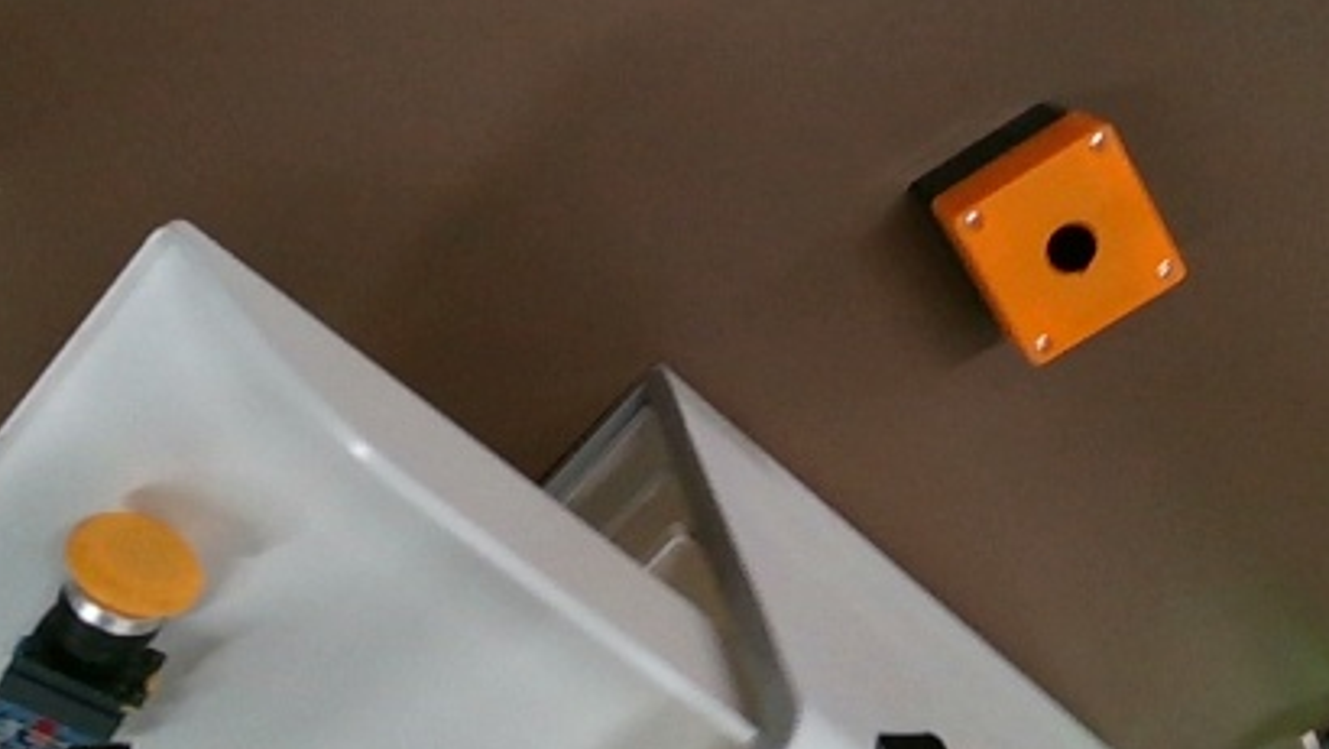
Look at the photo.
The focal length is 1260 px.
* **the orange box @ (1061, 241) aperture needed:** 7.7 centimeters.
* **the yellow button @ (134, 565) depth estimate:** 34.6 centimeters.
* **the yellow button @ (134, 565) physical width:** 3.6 centimeters.
* **est. distance the yellow button @ (134, 565) to the orange box @ (1061, 241):** 38.2 centimeters.
* **distance camera to the orange box @ (1061, 241):** 52.4 centimeters.
